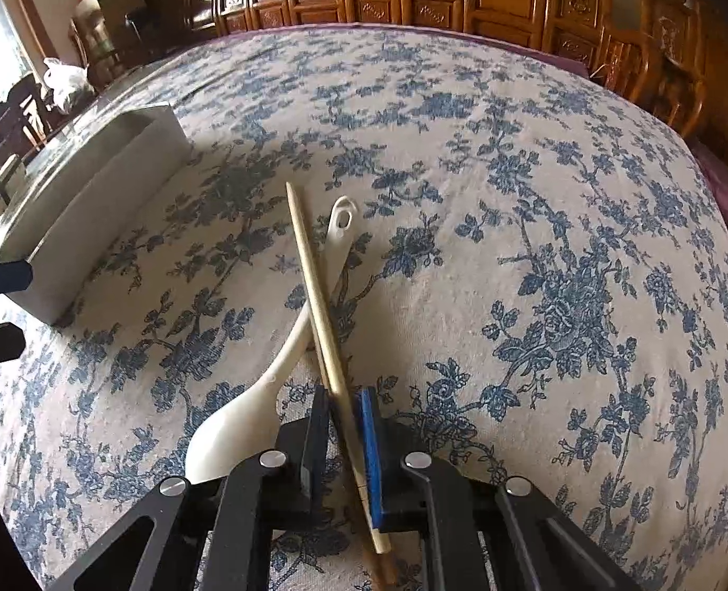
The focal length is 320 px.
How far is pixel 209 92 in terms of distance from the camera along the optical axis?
334mm

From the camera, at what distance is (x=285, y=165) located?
217mm

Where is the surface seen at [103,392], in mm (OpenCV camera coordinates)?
(-151, 54, 136)

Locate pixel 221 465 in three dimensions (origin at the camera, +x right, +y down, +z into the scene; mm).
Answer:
(-49, 59, 94)

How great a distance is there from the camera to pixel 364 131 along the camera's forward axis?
0.233m

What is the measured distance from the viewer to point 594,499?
9.6 centimetres

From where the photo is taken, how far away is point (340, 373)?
126 millimetres

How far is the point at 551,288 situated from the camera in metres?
0.152

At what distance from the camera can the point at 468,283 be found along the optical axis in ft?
0.513

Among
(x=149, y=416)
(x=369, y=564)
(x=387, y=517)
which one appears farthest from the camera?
(x=149, y=416)

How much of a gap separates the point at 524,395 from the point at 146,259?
0.237m

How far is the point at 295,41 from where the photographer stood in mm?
426

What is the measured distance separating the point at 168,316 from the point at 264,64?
41.1 cm

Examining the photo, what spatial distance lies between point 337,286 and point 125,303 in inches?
5.48

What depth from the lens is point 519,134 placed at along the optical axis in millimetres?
227

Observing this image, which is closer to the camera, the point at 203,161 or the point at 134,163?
the point at 134,163

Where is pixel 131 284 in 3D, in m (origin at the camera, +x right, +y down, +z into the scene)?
(-0.153, -0.010, 0.174)

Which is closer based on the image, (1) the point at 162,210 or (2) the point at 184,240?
(2) the point at 184,240

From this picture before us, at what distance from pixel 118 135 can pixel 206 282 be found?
25.2 cm

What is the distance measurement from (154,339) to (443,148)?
0.227 m

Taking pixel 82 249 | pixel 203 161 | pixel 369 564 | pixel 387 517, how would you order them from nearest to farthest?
pixel 387 517, pixel 369 564, pixel 82 249, pixel 203 161

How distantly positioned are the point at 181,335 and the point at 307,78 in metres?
0.320

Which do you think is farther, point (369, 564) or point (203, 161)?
point (203, 161)
